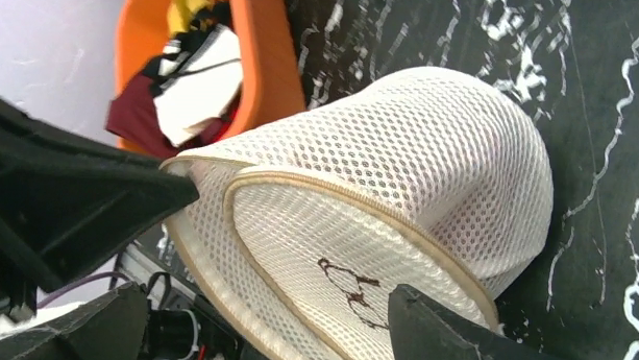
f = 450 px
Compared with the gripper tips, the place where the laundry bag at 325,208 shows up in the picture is higher.
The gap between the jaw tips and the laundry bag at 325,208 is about 52 millimeters.
